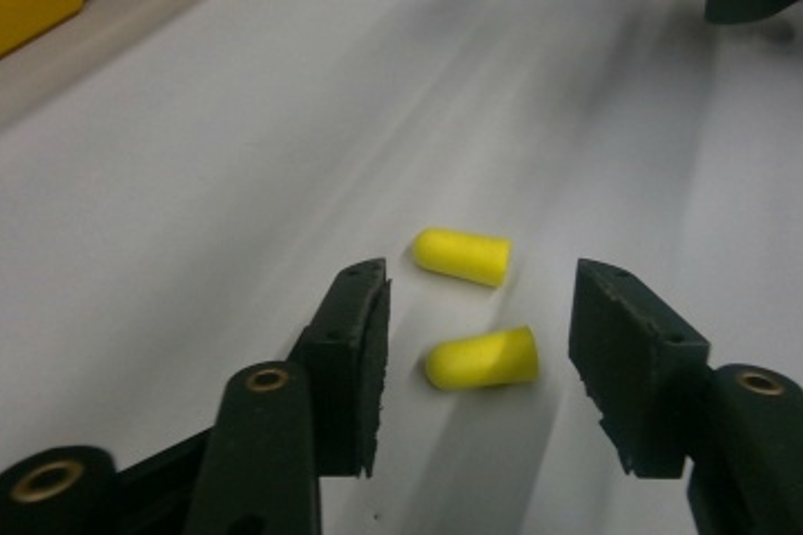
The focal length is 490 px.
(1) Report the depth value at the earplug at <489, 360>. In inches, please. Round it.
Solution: Close to 4 in.
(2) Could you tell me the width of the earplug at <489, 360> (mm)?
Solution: That'd be about 11 mm.
